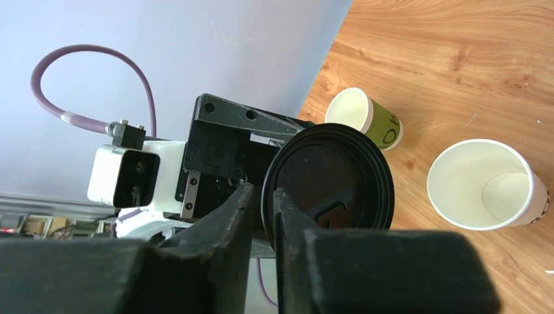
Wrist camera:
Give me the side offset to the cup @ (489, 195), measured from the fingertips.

Right by 0.272 m

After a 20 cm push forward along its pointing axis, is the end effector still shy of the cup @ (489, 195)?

No

